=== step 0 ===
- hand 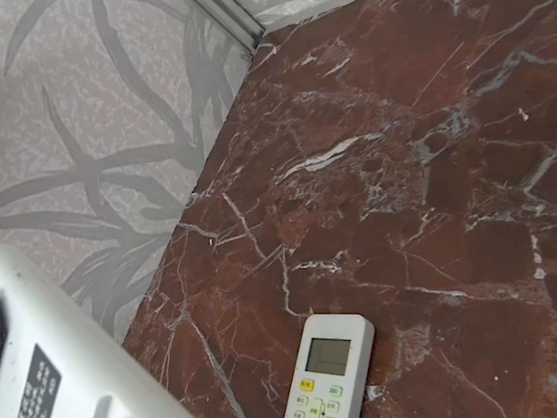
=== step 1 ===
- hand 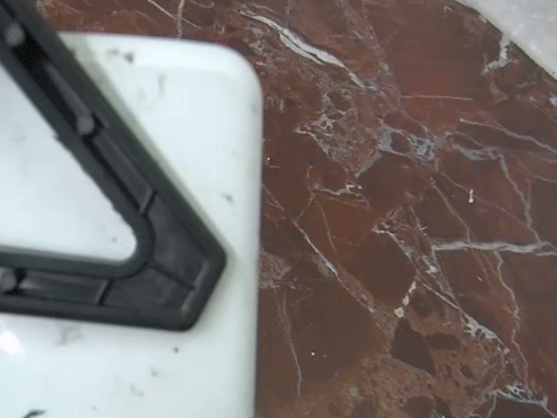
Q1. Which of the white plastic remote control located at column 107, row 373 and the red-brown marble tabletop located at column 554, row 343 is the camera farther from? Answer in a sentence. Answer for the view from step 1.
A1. The red-brown marble tabletop is deeper.

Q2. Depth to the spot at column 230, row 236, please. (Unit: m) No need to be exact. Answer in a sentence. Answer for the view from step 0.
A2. The spot at column 230, row 236 sits about 0.56 metres away.

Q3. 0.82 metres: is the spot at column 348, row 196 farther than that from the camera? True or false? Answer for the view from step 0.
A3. False.

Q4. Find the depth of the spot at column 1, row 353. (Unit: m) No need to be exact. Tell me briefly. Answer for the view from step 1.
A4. Looks like 0.07 metres.

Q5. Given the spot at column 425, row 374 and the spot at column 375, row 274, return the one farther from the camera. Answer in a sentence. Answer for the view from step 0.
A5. I think the spot at column 375, row 274.

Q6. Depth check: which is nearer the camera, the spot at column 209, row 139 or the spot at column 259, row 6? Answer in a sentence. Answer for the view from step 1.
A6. It looks like the spot at column 209, row 139 is nearer.

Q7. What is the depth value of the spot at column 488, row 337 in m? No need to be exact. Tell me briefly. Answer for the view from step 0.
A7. About 0.32 metres from the camera.

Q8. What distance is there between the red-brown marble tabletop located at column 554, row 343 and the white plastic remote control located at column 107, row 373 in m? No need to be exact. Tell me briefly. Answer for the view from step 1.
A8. About 0.32 metres.

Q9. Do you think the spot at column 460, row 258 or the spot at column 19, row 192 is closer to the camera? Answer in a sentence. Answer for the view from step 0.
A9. That would be the spot at column 460, row 258.

